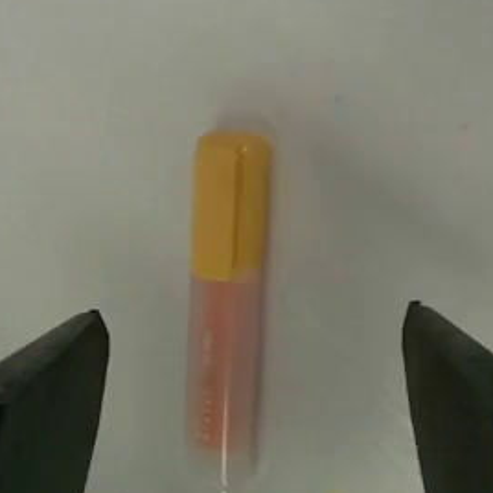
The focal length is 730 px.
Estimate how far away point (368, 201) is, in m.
0.219
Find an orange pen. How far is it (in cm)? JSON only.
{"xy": [232, 160], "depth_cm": 21.9}
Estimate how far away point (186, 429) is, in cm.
25.6
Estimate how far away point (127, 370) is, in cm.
26.4
